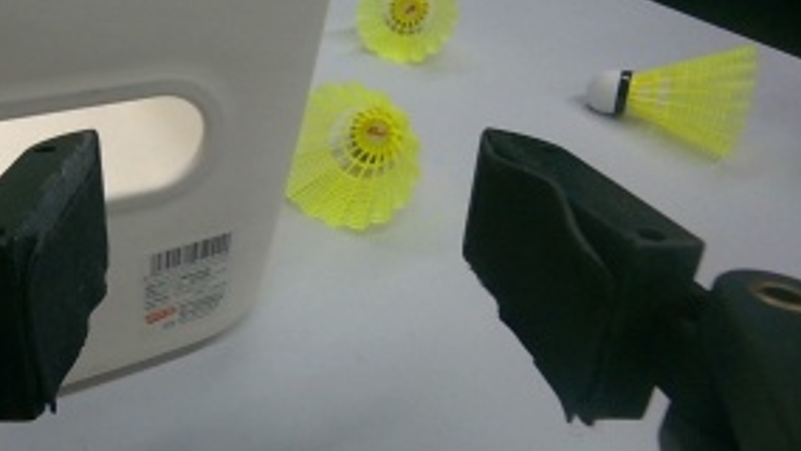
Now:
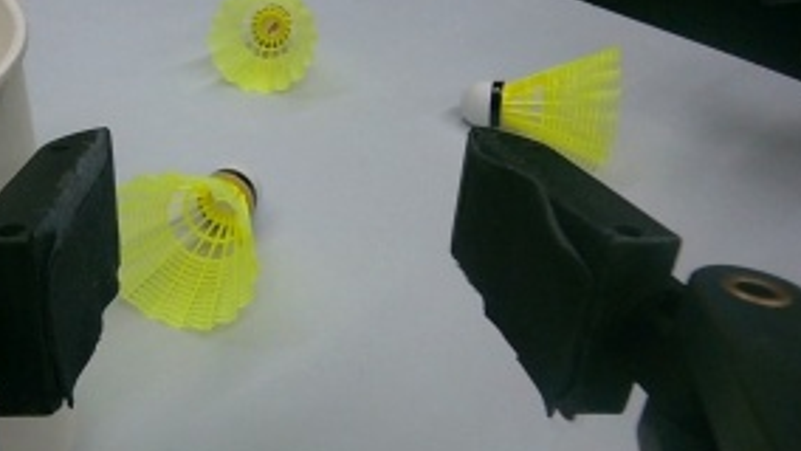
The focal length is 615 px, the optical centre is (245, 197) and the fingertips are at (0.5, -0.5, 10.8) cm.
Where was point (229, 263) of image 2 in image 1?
[379, 182]
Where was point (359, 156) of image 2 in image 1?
[489, 122]
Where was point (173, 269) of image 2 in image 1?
[329, 181]
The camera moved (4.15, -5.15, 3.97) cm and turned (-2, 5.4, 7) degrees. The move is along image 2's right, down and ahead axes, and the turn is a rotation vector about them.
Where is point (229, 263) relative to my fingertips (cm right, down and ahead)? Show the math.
In image 1: (379, 182)
Lens distortion: small
Without the rotation = (379, 182) rotated by (2, -5.4, -7) degrees = (316, 148)
Disparity in y = 148 - 263 = -115 px
Pixels from centre = 148 - 197 = -49 px
Depth = (focal length * move down - pixels from centre * move ahead) / disparity = (615 * (-5.15) - (-49) * 3.97) / (-115) = (-3167.25 - (-194.53)) / (-115) = -2972.72 / (-115) = 25.8 cm
Right of the camera = (x - centre x) * depth / focal length = (229 - 245) * 25.8 / 615 = -0.7 cm
Down from the camera = (y - centre y) * depth / focal length = (263 - 197) * 25.8 / 615 = 2.8 cm
Offset = (right, down, depth) - fingertips = (-0.7, 2.8, 25.8) - (0.5, -0.5, 10.8) = (-1.2, 3.3, 15.0) cm
Between the fingers? no
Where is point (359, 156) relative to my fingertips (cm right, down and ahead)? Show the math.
In image 1: (489, 122)
Lens distortion: small
Without the rotation = (489, 122) rotated by (2, -5.4, -7) degrees = (414, 78)
Disparity in y = 78 - 156 = -78 px
Pixels from centre = 78 - 197 = -119 px
Depth = (focal length * move down - pixels from centre * move ahead) / disparity = (615 * (-5.15) - (-119) * 3.97) / (-78) = (-3167.25 - (-472.43)) / (-78) = -2694.82 / (-78) = 34.5 cm
Right of the camera = (x - centre x) * depth / focal length = (359 - 245) * 34.5 / 615 = 6.4 cm
Down from the camera = (y - centre y) * depth / focal length = (156 - 197) * 34.5 / 615 = -2.3 cm
Offset = (right, down, depth) - fingertips = (6.4, -2.3, 34.5) - (0.5, -0.5, 10.8) = (5.9, -1.8, 23.7) cm
Between the fingers? no
